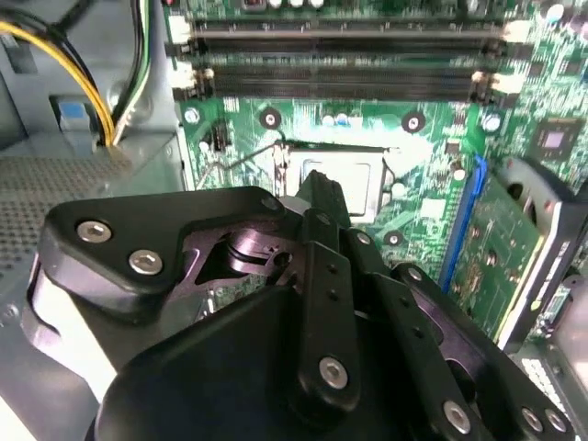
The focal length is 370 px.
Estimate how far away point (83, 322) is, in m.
0.065
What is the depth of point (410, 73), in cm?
17.3
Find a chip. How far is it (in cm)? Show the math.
Position in the image: (556, 135)
Edge pixels: (533, 136), (576, 140)
Apparent size = sqrt((576 - 533)**2 + (140 - 136)**2) = 43 px
Real size ~ 2.1 cm
Depth = focal length * real size / apparent size = 370 * 2.1 / 43 = 18.1 cm
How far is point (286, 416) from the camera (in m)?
0.060
